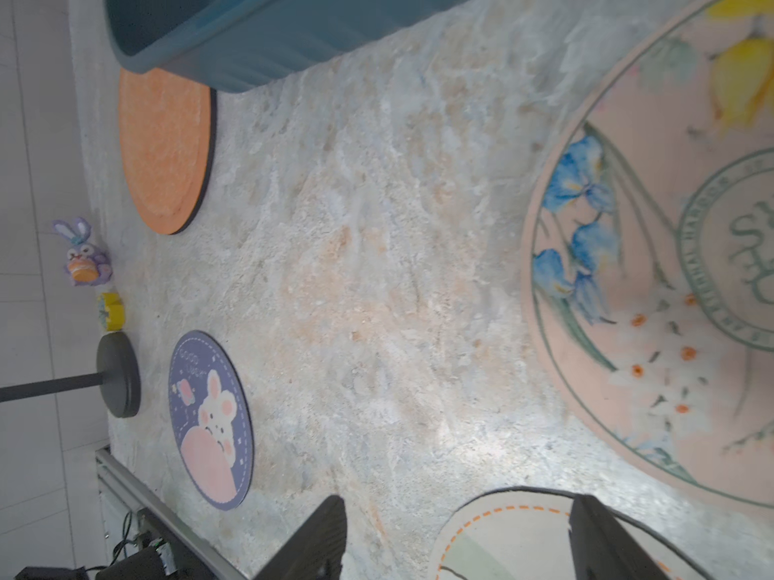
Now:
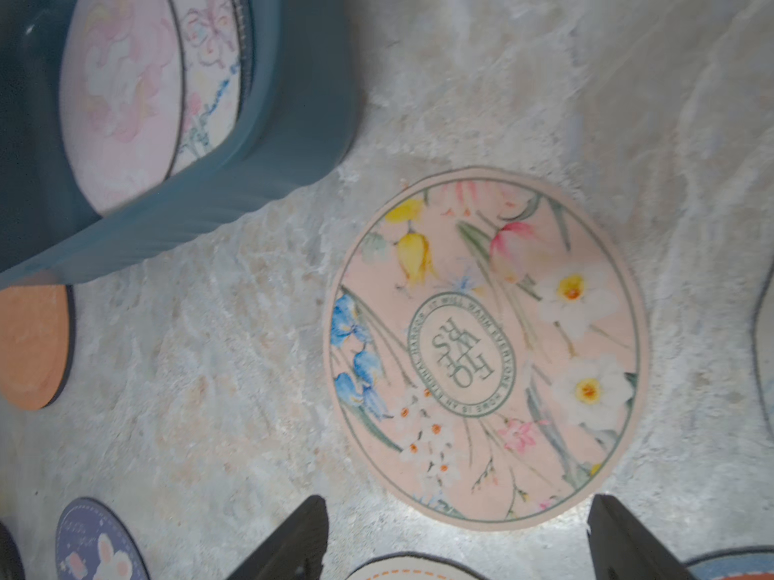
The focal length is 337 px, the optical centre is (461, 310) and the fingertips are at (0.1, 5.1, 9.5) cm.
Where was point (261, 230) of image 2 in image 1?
[470, 37]
